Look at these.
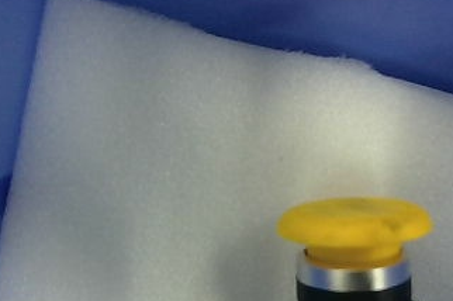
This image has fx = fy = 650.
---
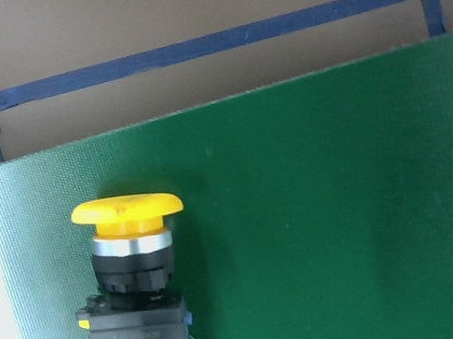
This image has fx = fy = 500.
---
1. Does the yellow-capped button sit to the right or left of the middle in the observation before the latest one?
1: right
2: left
1: right
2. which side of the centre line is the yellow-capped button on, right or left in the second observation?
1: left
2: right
1: left
